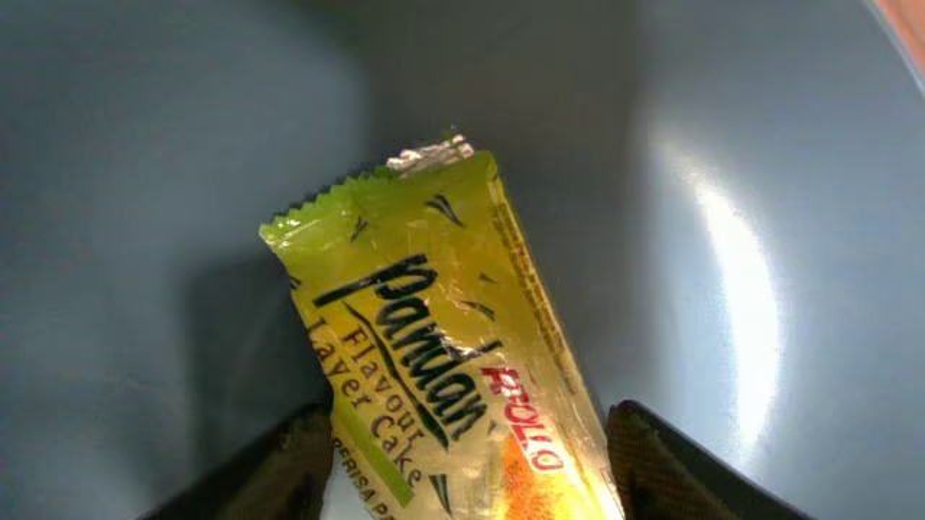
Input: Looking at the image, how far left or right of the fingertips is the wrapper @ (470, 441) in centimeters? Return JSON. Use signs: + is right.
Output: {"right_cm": 0.2}
